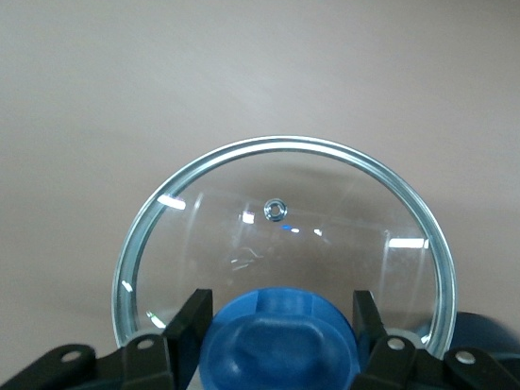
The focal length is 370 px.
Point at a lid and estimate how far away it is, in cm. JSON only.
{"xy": [303, 212], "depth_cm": 31.7}
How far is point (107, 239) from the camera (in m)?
0.350
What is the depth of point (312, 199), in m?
0.319
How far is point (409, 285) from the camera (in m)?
0.332
